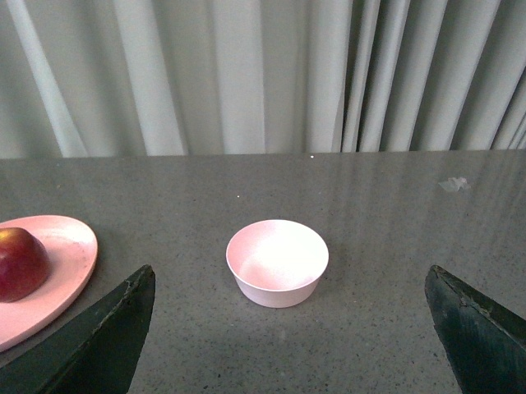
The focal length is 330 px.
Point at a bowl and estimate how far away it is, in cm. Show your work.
Pixel: (278, 261)
Endpoints: (228, 264), (327, 264)
Apparent size = 327 - 228 = 99 px
Physical size ~ 11.8 cm
Distance from the camera = focal length * physical size / apparent size = 330 * 11.8 / 99 = 39.3 cm
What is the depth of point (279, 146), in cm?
71.1
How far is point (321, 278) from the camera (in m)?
0.413
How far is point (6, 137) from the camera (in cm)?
69.4
